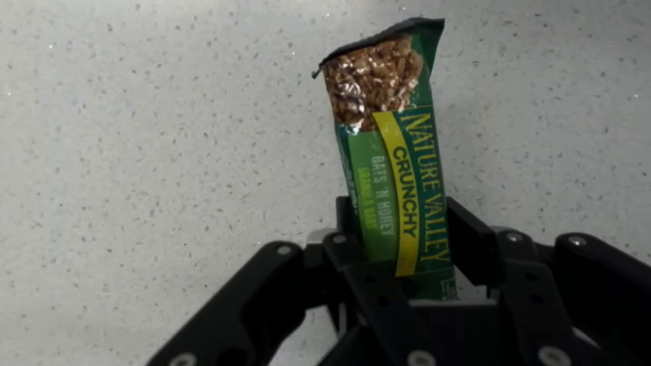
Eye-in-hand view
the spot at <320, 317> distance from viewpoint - 22.3 centimeters.
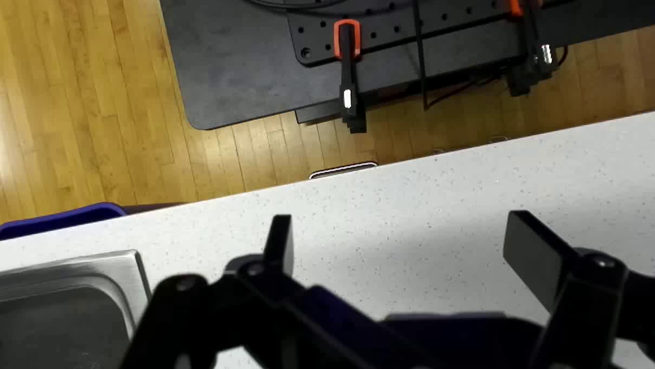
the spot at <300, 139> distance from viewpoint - 131.1 centimeters.
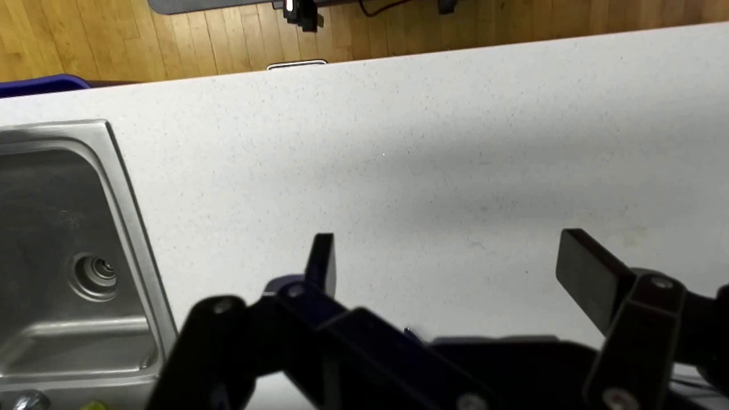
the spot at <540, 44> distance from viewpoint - 55.3 centimeters.
